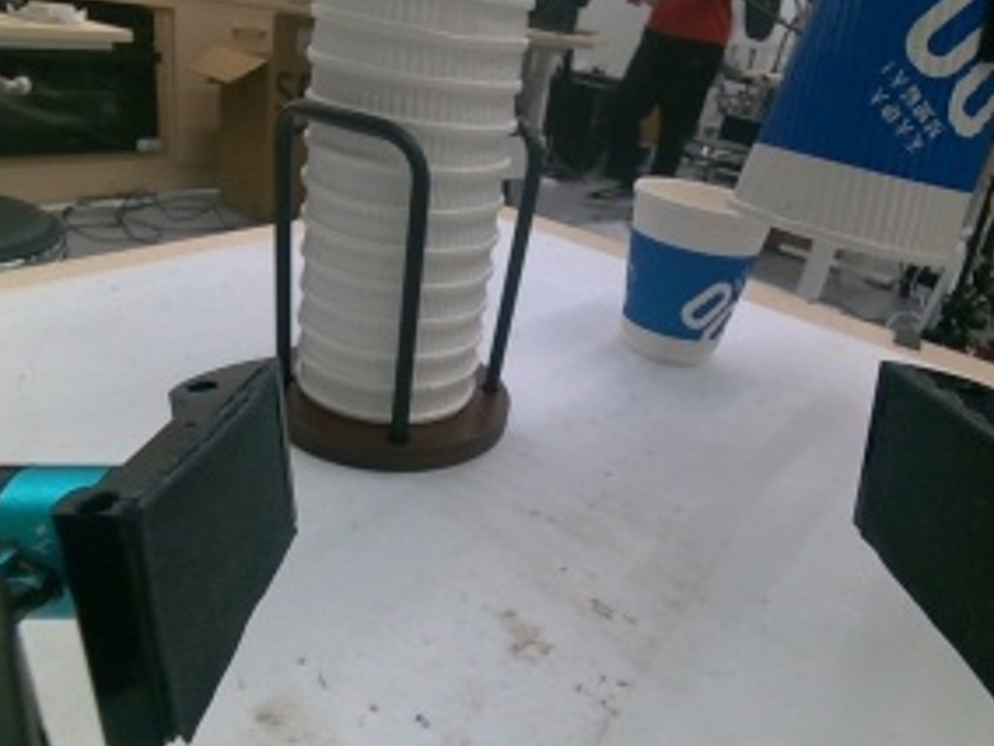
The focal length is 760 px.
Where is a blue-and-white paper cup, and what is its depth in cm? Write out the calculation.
Position in the image: (859, 176)
Edge pixels: (788, 66), (992, 142)
Size in the image = sqrt((992 - 788)^2 + (142 - 66)^2) = 218 px
True size ≈ 6.6 cm
Depth = focal length * true size / size in the image = 760 * 6.6 / 218 = 23.0 cm
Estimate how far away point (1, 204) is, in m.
1.122
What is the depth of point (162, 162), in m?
2.703
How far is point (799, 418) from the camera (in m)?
0.406
